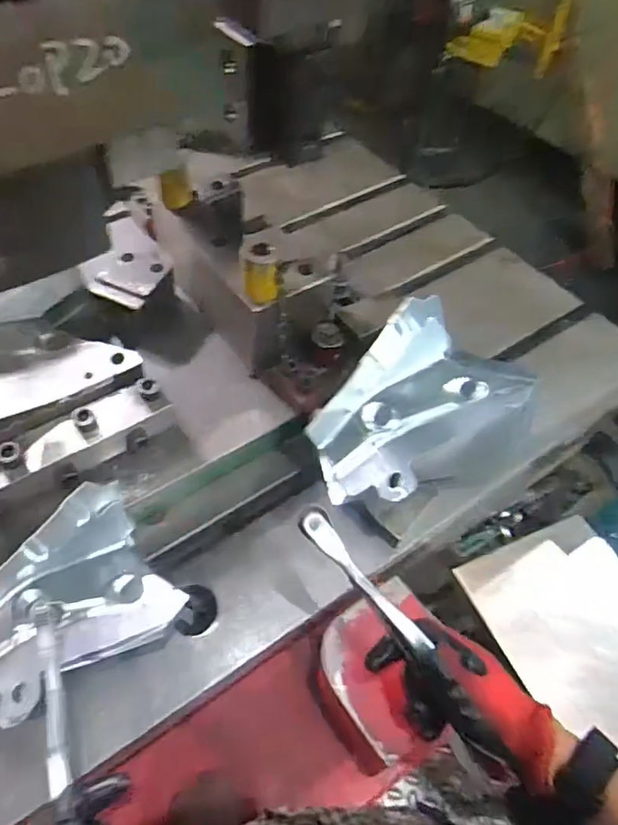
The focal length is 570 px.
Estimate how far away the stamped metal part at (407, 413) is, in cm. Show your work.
Endpoints: (464, 351), (336, 505)
True size ~ 21.0 cm
Size in pixels = sqrt((464 - 336)**2 + (505 - 351)**2) = 200 px
Distance from the camera = focal length * true size / size in pixels = 570 * 21.0 / 200 = 59.9 cm
